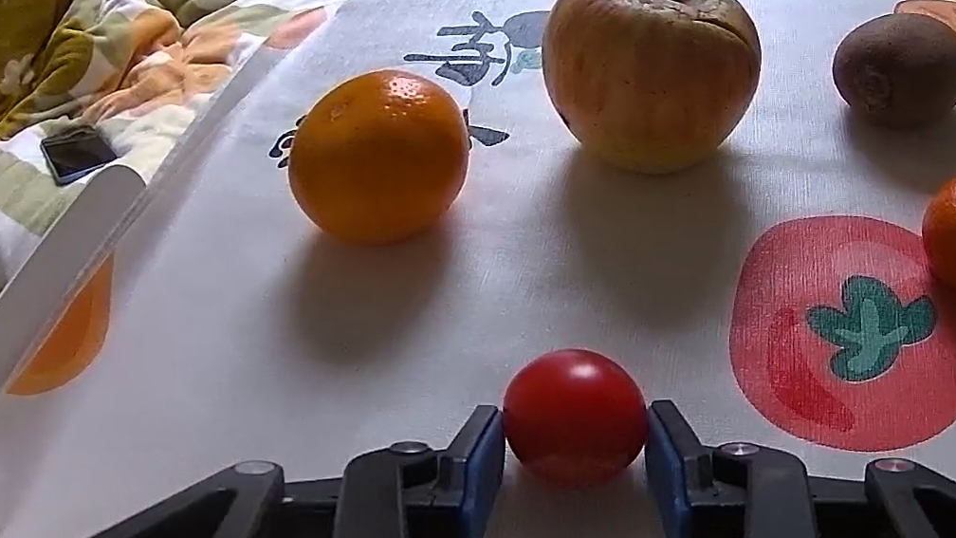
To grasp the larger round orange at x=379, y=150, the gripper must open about 5.7 cm.
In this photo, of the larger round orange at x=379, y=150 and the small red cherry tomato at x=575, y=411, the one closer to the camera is the small red cherry tomato.
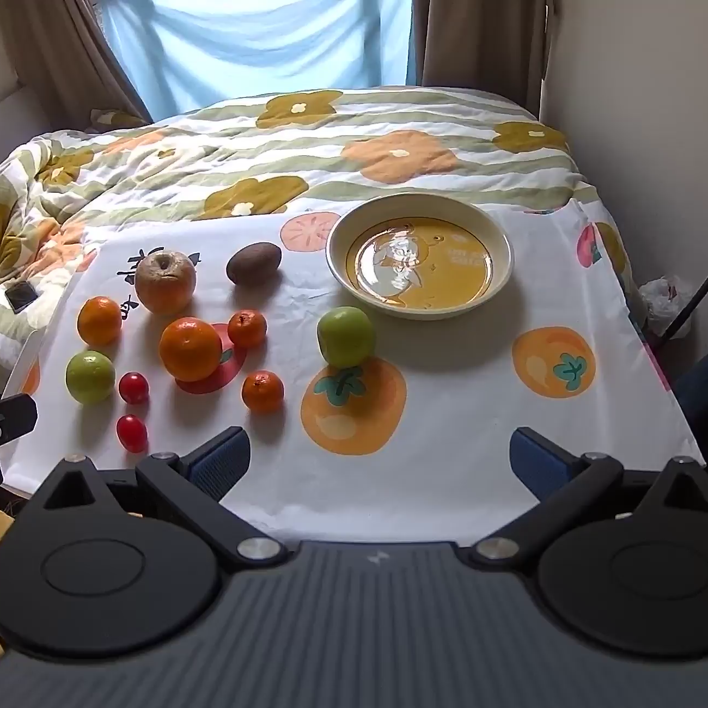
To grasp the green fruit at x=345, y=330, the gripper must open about 5.0 cm.
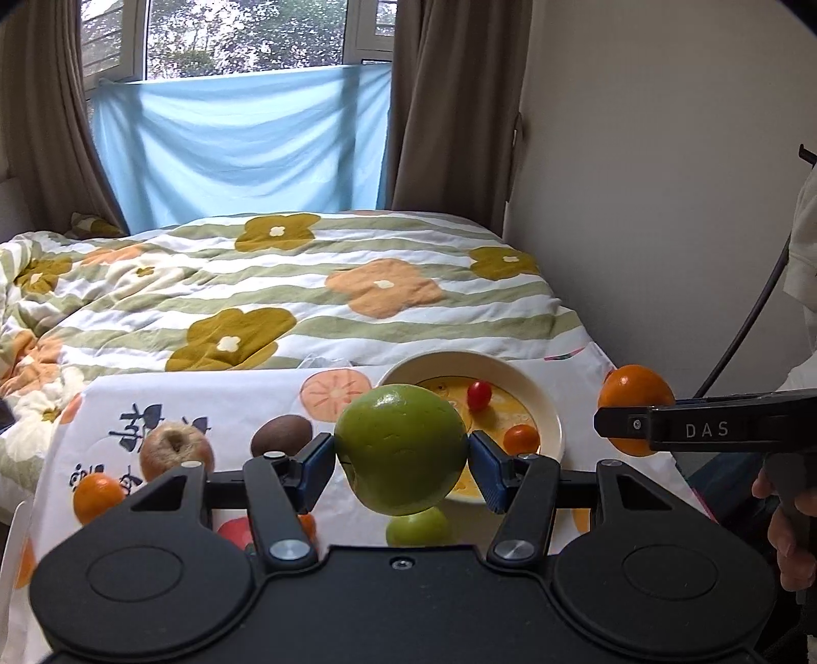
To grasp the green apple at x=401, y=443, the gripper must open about 4.8 cm.
